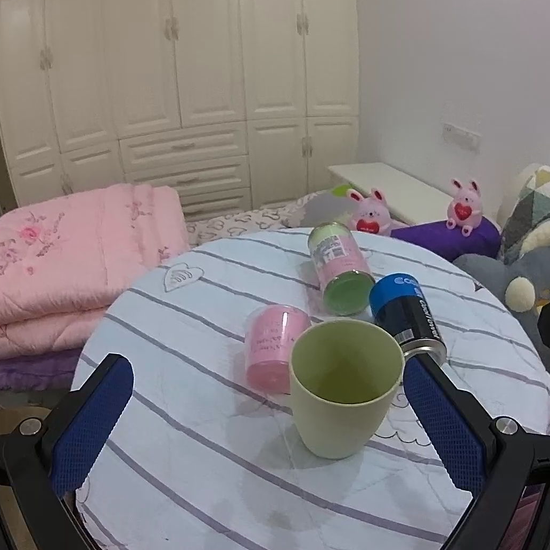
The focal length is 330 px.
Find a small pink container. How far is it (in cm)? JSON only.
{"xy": [273, 348], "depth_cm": 28.5}
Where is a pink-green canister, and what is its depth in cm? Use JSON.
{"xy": [337, 266], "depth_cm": 37.8}
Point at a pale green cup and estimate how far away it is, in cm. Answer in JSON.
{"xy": [345, 388], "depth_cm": 25.9}
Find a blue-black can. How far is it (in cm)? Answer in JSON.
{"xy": [409, 316], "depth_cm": 29.6}
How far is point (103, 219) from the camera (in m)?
1.14
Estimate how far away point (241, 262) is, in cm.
50.5
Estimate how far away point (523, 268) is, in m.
0.68
